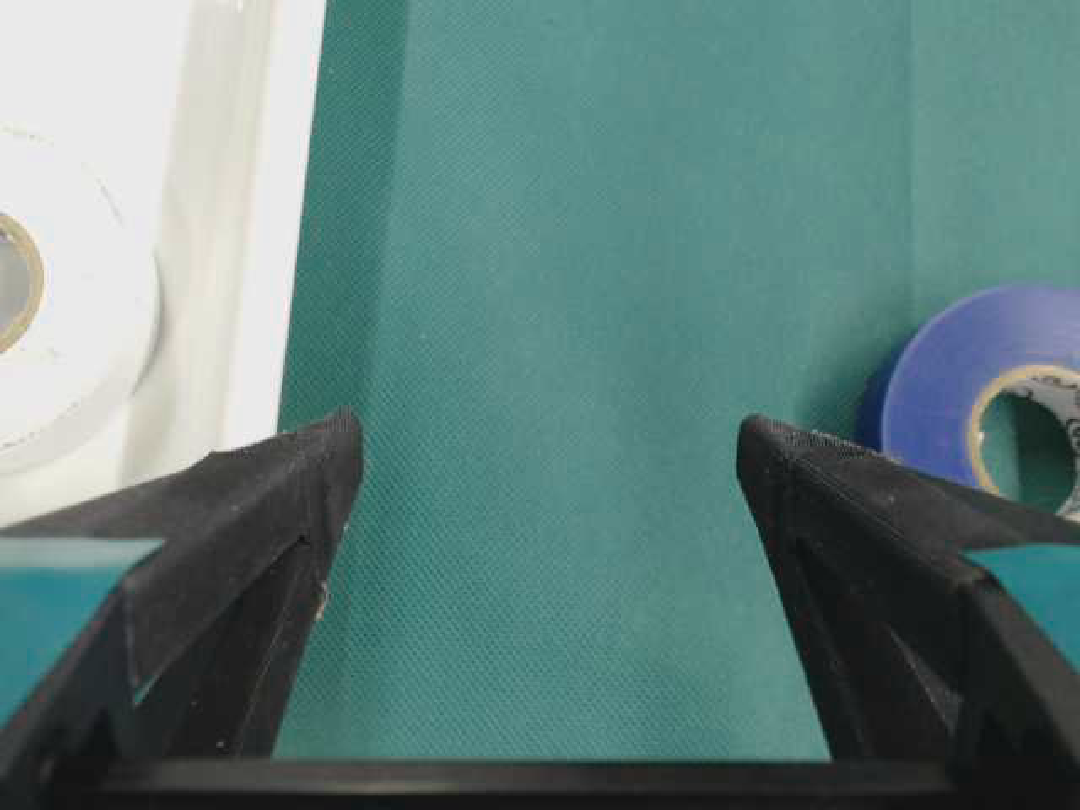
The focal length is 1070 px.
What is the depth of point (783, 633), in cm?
23.8
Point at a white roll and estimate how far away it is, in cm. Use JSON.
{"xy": [80, 311], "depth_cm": 24.0}
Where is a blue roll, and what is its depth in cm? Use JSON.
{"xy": [1006, 338], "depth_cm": 23.6}
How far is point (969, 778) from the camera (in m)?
0.093
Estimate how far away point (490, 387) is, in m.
0.246
